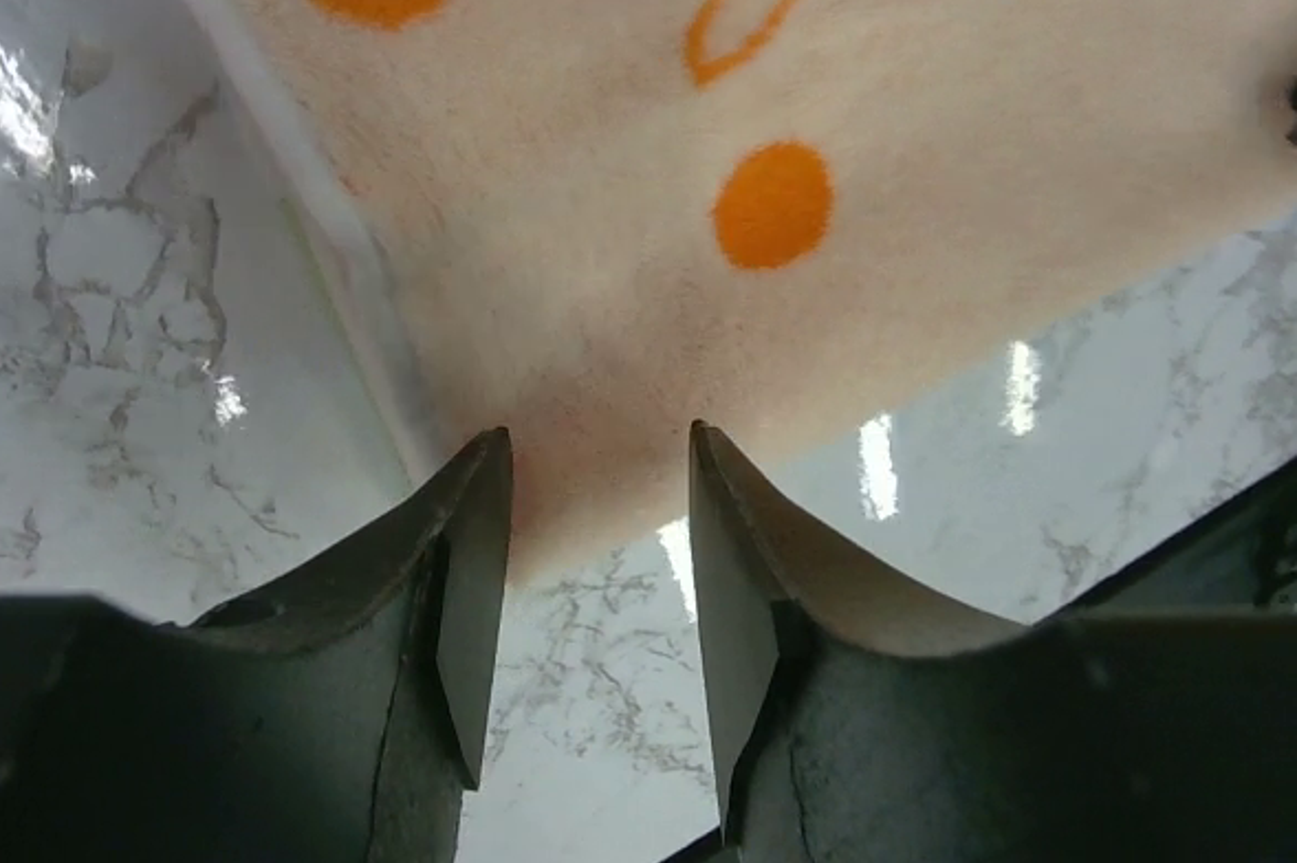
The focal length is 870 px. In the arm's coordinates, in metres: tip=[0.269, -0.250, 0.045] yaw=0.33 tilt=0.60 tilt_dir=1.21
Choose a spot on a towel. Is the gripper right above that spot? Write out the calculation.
Towel: pixel (663, 119)
Where the gripper would land: (570, 419)
Offset right in the picture ≈ 0.020 m
Offset up in the picture ≈ 0.052 m
Picture right, in the arm's axes = (cos(yaw), sin(yaw)) = (cos(0.33), sin(0.33)) = (0.946, 0.324)
Picture up, in the arm's axes = (-sin(yaw), cos(yaw)) = (-0.324, 0.946)
Move = offset right × picture right + offset up × picture up = 0.020 × (0.946, 0.324) + 0.052 × (-0.324, 0.946) = (0.002, 0.056) m
New position = tip + move = (0.269, -0.250) + (0.002, 0.056) = (0.271, -0.194) m
Distance to move = √(0.002² + 0.056²) = 0.056 m
Lined up (within 0.02 m)? 0.056 ≥ 0.02, so no
